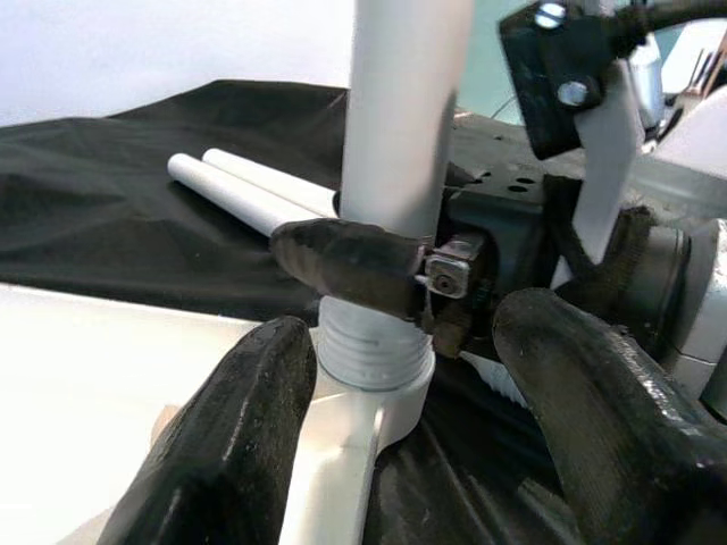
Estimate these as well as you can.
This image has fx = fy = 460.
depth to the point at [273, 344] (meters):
0.081
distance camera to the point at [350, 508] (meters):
0.157
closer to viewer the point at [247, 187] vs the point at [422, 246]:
point at [422, 246]
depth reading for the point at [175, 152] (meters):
0.402
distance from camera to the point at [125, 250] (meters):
0.260
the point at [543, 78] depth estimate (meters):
0.110
